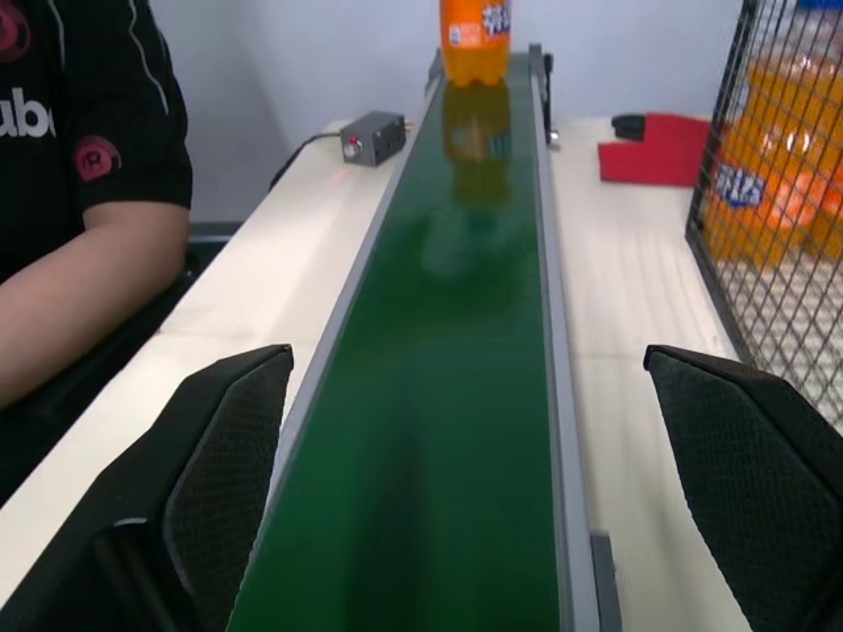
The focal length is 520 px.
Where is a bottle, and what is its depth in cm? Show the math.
Location: (476, 25)
Opposite edges: (441, 43), (509, 43)
Size in pixels = 509 - 441 = 68 px
True size: about 6.1 cm
Distance from the camera = focal length * true size / size in pixels = 520 * 6.1 / 68 = 46.6 cm
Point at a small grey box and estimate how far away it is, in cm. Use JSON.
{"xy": [373, 138], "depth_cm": 50.0}
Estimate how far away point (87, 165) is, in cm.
46.3
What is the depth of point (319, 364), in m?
0.195
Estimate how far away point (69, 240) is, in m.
0.476
